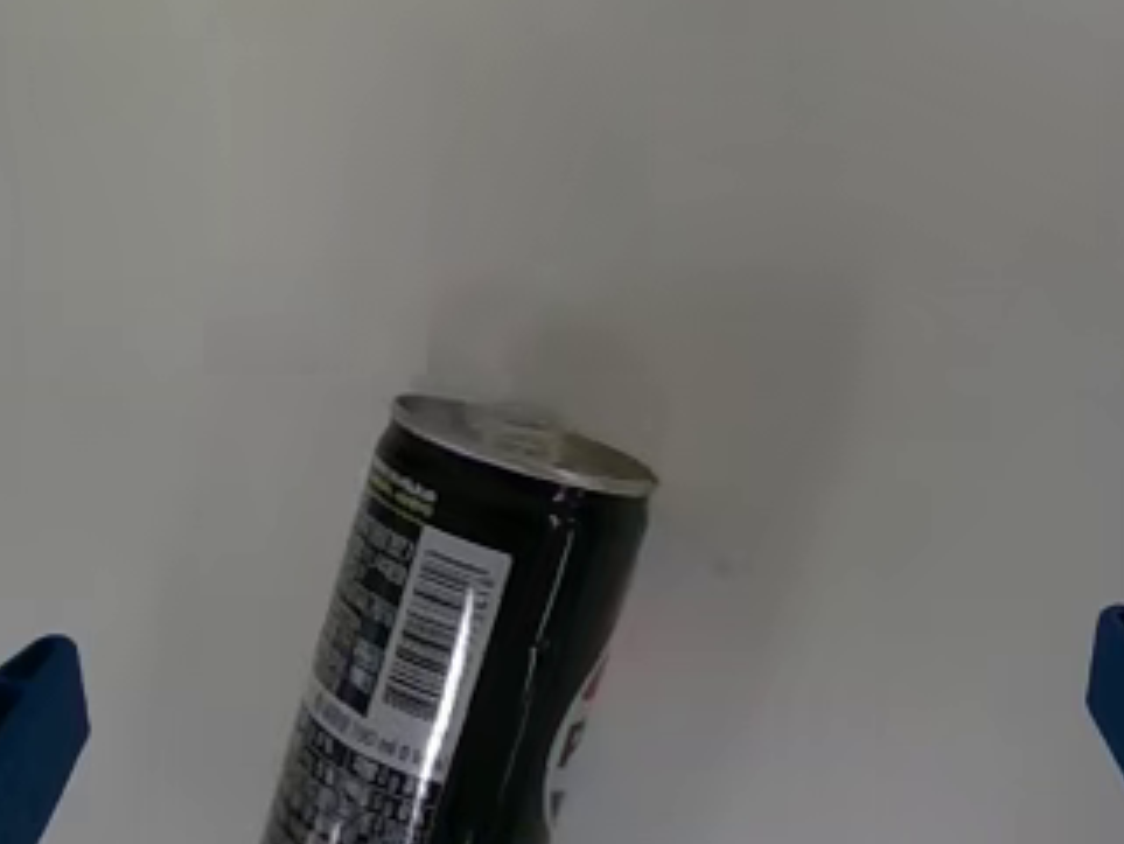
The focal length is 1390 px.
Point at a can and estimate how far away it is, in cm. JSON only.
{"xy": [449, 716], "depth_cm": 23.0}
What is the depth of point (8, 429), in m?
0.305
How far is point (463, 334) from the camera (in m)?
0.284
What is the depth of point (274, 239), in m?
0.294
